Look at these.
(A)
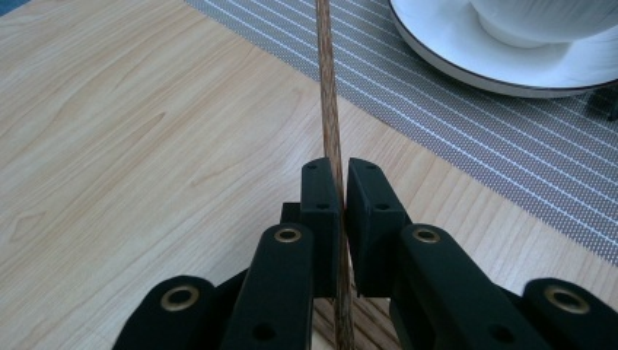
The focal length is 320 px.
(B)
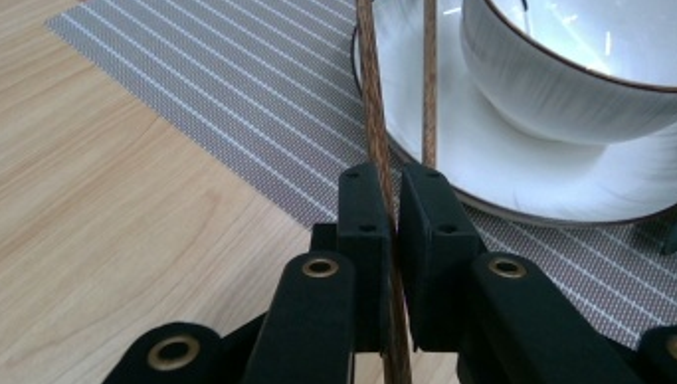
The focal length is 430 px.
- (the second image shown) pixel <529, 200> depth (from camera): 19 cm
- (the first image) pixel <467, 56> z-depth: 23 cm
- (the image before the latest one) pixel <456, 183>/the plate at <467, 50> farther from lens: The plate at <467, 50>
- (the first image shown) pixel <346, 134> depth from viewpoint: 21 cm
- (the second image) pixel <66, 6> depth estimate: 26 cm
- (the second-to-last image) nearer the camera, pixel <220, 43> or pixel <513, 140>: Pixel <513, 140>
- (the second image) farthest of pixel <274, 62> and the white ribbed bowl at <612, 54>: Pixel <274, 62>
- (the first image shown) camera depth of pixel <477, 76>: 19 cm
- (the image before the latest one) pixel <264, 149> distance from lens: 20 cm
